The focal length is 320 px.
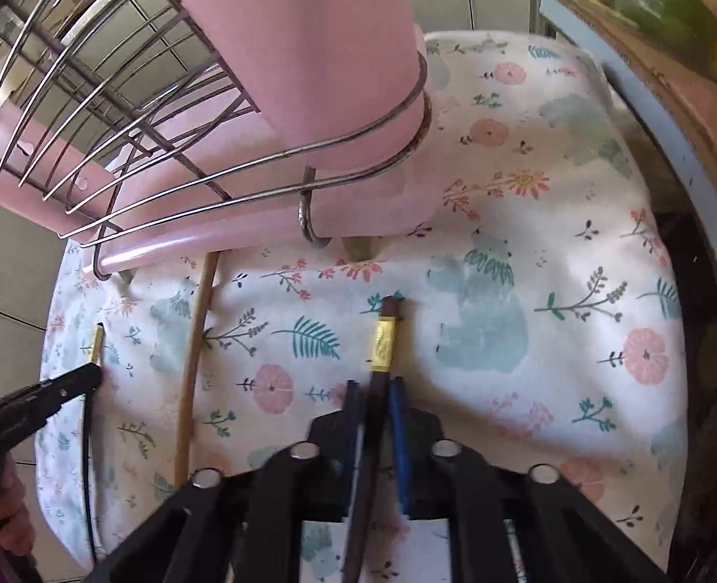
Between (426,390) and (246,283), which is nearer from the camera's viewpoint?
(426,390)

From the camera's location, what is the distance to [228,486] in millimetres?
67

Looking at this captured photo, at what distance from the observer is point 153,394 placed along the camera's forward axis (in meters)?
0.15

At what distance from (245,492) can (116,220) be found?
186 millimetres

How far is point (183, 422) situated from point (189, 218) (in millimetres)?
99

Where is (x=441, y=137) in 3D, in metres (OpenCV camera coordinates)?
(0.043, -0.083, 0.154)

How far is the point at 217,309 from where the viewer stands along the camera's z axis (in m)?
0.16

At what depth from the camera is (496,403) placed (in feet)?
0.34

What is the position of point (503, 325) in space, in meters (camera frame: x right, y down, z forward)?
(0.056, 0.013, 0.115)

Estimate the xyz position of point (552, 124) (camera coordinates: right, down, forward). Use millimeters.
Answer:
(99, -89, 128)

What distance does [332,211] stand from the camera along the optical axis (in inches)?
4.64

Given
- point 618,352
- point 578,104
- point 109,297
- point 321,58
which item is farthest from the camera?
point 109,297

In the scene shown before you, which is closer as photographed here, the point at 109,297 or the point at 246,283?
the point at 246,283

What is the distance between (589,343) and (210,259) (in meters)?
0.18

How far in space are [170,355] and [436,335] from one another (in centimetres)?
14.4

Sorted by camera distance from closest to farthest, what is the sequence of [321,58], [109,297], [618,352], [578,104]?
[321,58] < [618,352] < [578,104] < [109,297]

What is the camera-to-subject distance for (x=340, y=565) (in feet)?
0.32

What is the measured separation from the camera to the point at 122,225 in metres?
0.16

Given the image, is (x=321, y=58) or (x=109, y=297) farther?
(x=109, y=297)

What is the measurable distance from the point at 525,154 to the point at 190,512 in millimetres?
186

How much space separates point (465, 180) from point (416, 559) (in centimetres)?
16.7

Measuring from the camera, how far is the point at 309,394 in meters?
0.13

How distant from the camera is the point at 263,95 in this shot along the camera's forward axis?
80 millimetres
